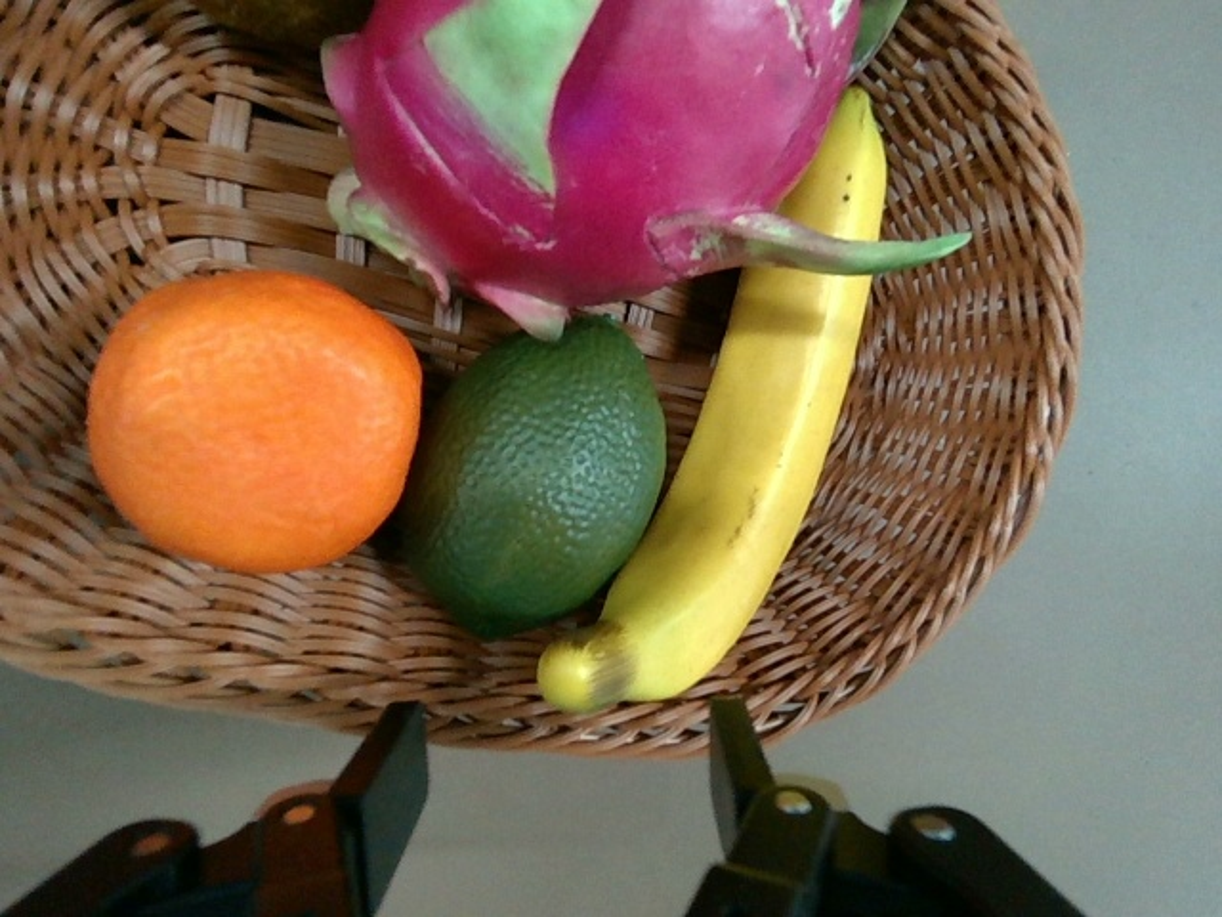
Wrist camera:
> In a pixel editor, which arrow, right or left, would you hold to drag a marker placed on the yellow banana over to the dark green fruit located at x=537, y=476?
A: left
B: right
A
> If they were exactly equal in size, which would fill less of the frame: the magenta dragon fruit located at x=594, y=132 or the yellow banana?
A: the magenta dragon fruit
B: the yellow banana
B
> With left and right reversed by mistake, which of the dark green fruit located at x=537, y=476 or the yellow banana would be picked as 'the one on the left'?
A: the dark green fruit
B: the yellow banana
B
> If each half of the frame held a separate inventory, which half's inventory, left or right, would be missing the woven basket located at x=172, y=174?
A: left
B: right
B
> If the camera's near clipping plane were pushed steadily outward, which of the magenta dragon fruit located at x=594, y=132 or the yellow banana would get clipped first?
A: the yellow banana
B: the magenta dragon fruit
B
